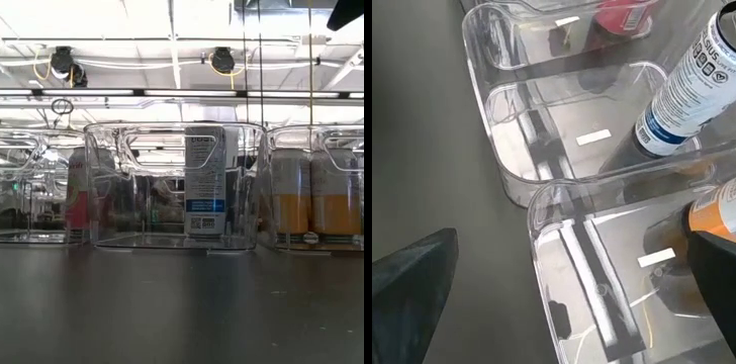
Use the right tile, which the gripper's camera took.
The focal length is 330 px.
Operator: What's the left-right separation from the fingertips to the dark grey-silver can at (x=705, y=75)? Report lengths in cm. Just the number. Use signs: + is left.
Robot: -11.1
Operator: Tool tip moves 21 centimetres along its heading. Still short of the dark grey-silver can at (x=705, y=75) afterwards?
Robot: Nope
